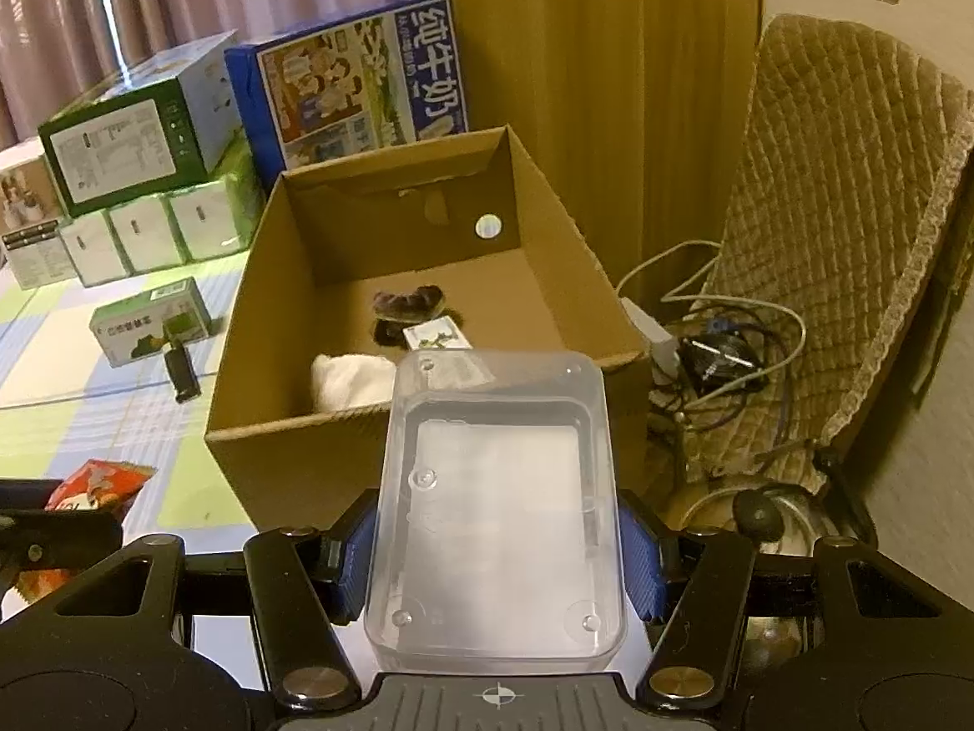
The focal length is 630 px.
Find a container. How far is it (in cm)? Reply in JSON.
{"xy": [497, 534], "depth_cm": 12.4}
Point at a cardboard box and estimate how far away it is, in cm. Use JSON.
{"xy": [375, 78], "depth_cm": 69.8}
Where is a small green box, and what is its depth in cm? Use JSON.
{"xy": [134, 327], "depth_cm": 53.8}
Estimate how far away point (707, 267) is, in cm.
107.6
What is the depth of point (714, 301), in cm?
95.4
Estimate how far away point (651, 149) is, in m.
0.960
